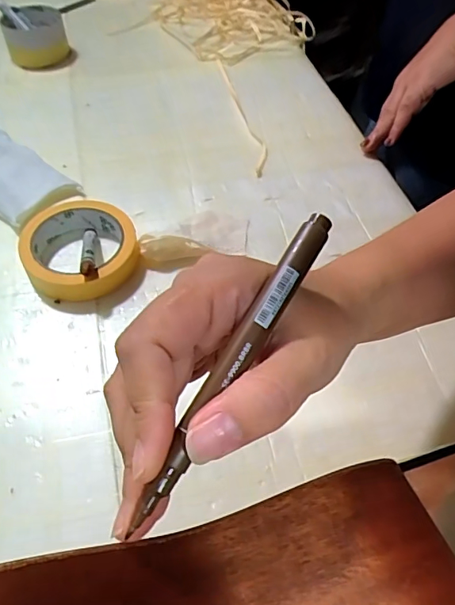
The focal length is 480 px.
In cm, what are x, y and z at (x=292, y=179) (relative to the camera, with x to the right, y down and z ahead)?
(7.0, -13.3, 51.7)

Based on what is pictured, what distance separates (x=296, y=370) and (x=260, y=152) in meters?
0.42

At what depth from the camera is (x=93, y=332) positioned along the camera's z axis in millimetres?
391

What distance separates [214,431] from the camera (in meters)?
0.14

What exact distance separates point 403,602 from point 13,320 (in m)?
0.35

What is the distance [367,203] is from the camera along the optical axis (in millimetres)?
500

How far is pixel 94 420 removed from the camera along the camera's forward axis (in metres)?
0.34

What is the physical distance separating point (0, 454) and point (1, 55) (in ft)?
1.78

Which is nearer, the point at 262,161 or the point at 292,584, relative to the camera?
the point at 292,584

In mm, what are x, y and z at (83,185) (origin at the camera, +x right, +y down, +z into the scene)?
(-150, -122, 495)

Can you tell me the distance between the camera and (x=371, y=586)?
6.09 inches

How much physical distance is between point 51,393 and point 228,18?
1.949 feet

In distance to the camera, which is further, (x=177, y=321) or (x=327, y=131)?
(x=327, y=131)

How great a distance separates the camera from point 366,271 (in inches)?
8.61

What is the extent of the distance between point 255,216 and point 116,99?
26.2 cm

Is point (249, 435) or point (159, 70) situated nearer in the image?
point (249, 435)

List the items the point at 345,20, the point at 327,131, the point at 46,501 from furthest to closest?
1. the point at 345,20
2. the point at 327,131
3. the point at 46,501

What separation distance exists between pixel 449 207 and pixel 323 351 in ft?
0.54

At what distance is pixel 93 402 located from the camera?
1.152 feet

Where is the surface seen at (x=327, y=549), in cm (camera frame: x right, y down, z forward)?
(3.4, 8.4, 16.1)

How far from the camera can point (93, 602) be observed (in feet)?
0.41

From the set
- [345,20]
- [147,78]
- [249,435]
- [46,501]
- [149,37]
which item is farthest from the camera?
[345,20]

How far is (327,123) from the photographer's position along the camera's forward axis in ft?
1.84
